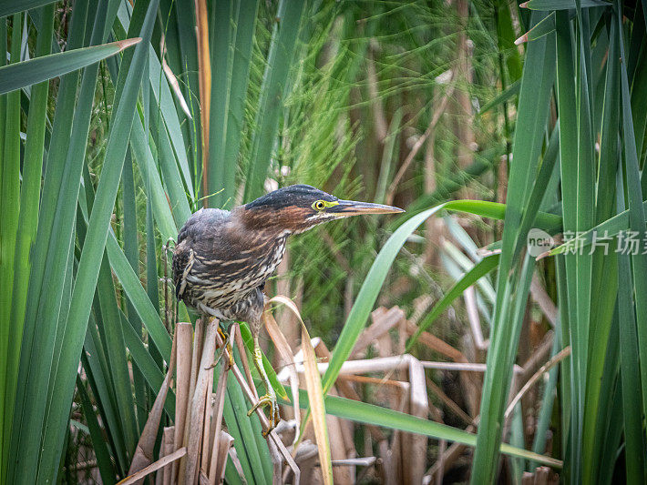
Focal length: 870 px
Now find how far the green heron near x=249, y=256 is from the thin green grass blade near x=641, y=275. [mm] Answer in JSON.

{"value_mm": 264}

